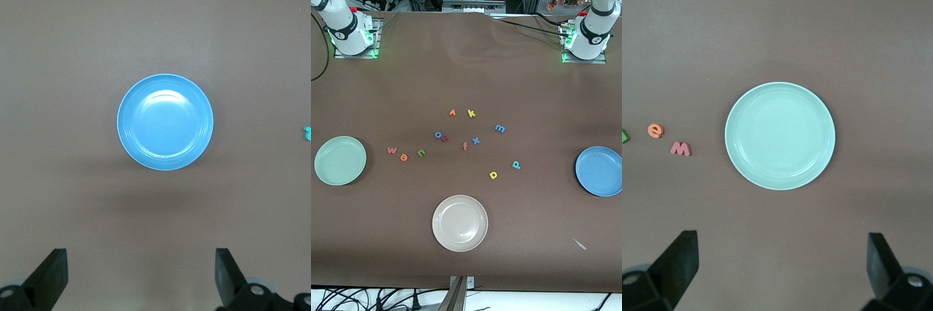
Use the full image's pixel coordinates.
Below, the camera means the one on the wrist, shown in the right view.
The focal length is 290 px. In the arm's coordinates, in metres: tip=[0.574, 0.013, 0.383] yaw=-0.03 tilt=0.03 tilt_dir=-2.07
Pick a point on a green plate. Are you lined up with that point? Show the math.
Green plate: at (779, 136)
Going straight down, the gripper lands at: (799, 136)
Offset right in the image: about -0.037 m
Offset up in the image: about 0.000 m
Image right, in the arm's axes = (cos(yaw), sin(yaw)) = (cos(-0.03), sin(-0.03)) = (1.000, -0.030)
Image up, in the arm's axes = (-sin(yaw), cos(yaw)) = (0.030, 1.000)
Move = offset right * image right + offset up * image up = -0.037 * (1.000, -0.030) + 0.000 * (0.030, 1.000) = (-0.037, 0.001) m
New position = tip + move = (0.574, 0.013) + (-0.037, 0.001) = (0.537, 0.014) m
Distance to move = sqrt((-0.037)^2 + 0.001^2) = 0.037 m
Lined up (within 0.02 m)? 0.037 >= 0.02, so no
